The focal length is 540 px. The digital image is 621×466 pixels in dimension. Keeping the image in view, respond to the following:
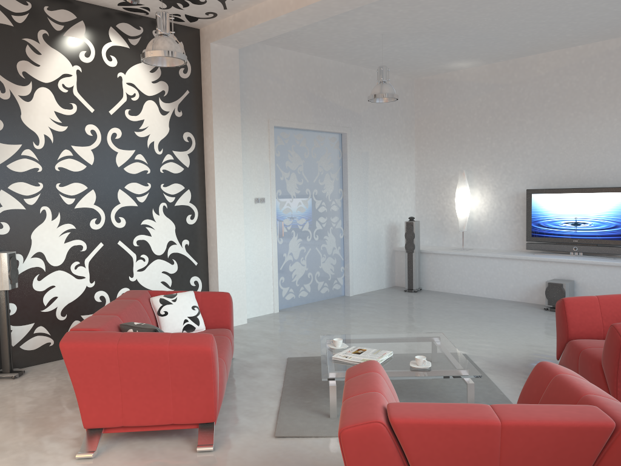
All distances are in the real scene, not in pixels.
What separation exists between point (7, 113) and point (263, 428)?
3626 millimetres

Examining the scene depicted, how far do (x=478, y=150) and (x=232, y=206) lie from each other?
13.9 feet

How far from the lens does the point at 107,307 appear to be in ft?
13.3

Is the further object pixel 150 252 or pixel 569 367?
pixel 150 252

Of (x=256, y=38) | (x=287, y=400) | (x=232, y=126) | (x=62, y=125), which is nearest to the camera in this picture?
(x=287, y=400)

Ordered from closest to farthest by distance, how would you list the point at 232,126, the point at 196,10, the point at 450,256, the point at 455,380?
the point at 455,380 < the point at 196,10 < the point at 232,126 < the point at 450,256

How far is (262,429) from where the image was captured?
3.58m

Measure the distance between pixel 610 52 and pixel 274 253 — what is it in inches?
203

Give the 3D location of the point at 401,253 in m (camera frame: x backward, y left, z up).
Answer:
(-8.93, -1.51, -0.34)

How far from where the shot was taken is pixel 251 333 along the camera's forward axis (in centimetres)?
612

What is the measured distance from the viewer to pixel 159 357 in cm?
329

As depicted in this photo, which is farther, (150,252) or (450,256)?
(450,256)

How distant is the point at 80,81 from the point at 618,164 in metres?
6.60

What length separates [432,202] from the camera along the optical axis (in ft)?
30.0

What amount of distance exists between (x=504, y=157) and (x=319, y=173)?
112 inches

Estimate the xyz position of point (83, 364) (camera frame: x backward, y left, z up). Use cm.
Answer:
(-326, 138, -80)

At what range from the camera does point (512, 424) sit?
1891mm

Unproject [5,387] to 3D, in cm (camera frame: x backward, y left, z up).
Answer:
(-451, 256, -129)

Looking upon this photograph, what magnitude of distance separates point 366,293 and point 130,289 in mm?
3869

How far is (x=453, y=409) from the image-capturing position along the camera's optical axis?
2011 millimetres

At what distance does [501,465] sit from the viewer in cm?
193

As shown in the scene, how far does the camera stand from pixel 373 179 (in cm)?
856

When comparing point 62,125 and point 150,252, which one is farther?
point 150,252
